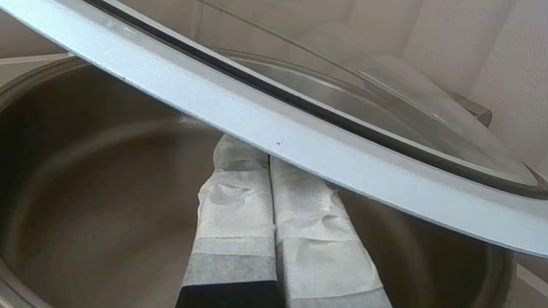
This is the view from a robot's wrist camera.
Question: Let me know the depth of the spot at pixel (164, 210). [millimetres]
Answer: 360 millimetres

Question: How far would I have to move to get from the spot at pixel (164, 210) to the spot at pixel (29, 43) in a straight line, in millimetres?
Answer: 346 millimetres

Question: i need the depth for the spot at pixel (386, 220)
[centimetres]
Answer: 32.8 centimetres

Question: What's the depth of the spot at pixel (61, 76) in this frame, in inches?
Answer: 11.8 inches

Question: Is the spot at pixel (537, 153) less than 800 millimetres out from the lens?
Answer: yes

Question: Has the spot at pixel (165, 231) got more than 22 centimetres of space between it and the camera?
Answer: yes

